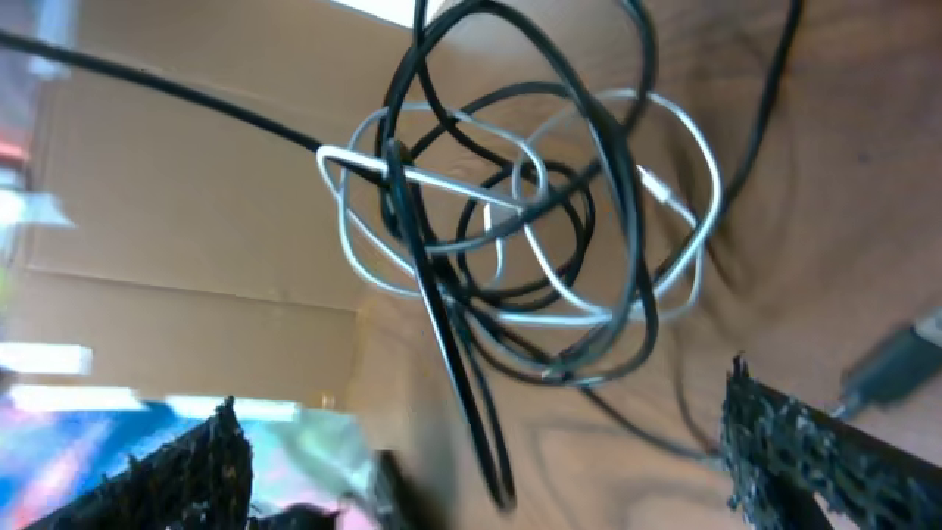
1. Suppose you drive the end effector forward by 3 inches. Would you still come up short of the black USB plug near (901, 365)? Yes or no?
no
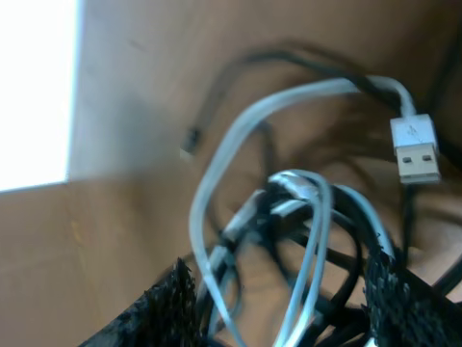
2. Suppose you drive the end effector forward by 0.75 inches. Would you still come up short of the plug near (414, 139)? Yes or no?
yes
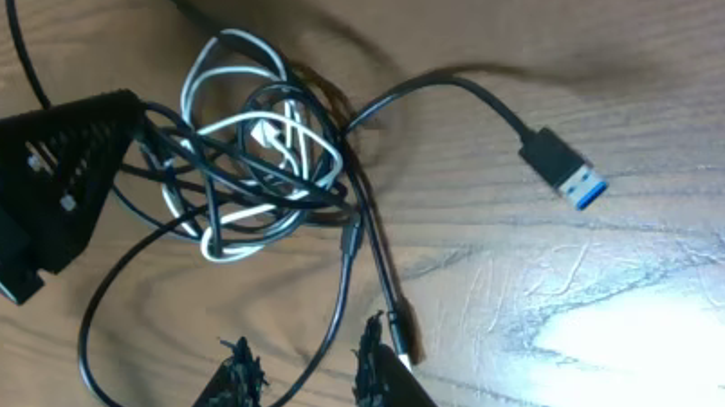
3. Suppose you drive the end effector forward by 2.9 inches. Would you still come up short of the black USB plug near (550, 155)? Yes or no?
yes
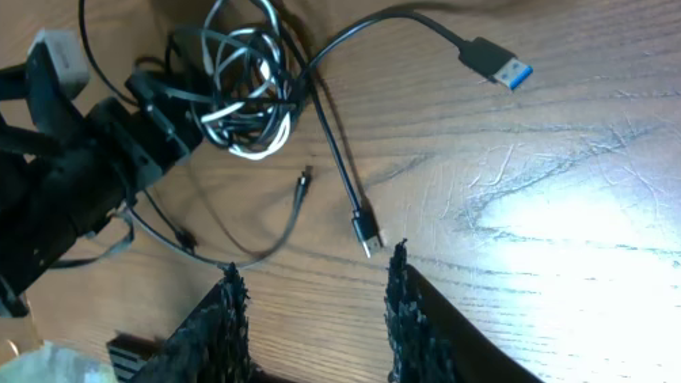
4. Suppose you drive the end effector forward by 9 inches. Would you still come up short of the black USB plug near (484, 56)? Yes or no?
no
